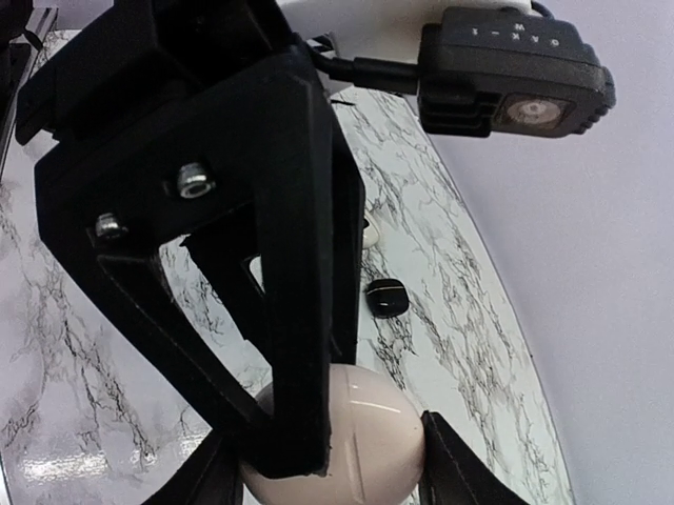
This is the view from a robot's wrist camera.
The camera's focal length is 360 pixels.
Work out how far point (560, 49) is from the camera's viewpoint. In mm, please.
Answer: 65 mm
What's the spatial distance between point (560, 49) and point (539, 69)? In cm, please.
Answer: 0.9 cm
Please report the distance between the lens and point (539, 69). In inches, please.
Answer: 2.6 in
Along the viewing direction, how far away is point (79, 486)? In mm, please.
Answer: 180 mm
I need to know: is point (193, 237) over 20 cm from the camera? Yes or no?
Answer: No
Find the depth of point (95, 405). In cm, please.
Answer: 21.7 cm
